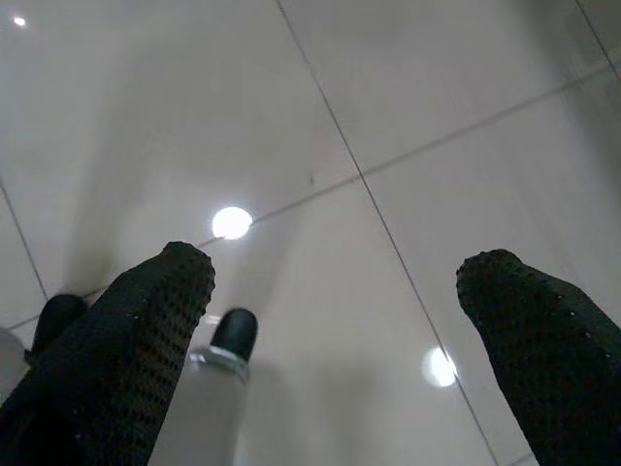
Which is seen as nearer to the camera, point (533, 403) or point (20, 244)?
point (533, 403)

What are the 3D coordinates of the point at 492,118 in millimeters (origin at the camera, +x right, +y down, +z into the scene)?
(346, -205, 722)

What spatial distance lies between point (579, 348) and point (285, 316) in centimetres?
57.1

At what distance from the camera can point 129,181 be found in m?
0.622

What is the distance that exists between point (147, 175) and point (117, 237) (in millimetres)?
108

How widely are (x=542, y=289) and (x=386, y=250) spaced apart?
0.575 metres

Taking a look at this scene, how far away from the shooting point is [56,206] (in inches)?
24.01

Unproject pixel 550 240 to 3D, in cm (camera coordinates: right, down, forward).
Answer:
(43.6, 2.1, 69.0)

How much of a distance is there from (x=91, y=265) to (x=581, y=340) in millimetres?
659

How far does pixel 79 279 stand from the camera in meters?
0.597

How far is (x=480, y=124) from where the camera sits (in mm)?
710

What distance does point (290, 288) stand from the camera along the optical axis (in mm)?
623

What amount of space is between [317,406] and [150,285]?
59.2 centimetres

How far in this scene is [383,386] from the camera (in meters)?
0.614

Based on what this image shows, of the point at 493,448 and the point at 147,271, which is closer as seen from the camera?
the point at 147,271

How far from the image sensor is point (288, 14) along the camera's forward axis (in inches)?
26.91

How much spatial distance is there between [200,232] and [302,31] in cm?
39.3

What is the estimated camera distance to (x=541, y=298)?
0.073 m

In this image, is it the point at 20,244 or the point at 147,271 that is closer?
the point at 147,271

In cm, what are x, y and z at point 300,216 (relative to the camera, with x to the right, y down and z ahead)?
(-1.2, -2.1, 64.0)

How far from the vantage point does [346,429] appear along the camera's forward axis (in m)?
0.601
